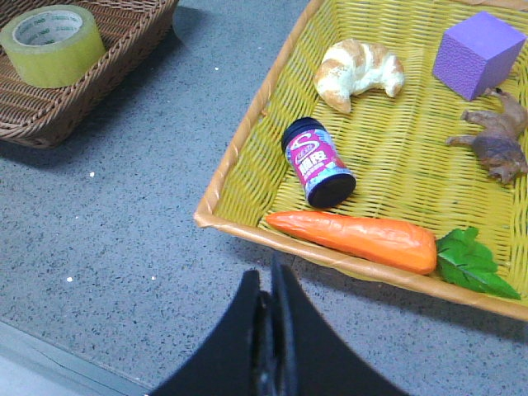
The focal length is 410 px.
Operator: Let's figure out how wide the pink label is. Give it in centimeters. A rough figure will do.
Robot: About 4 cm.
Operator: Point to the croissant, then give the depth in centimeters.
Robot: 359,73, 45 cm
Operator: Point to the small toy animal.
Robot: 495,143
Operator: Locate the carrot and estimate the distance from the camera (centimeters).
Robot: 355,239, 33 cm
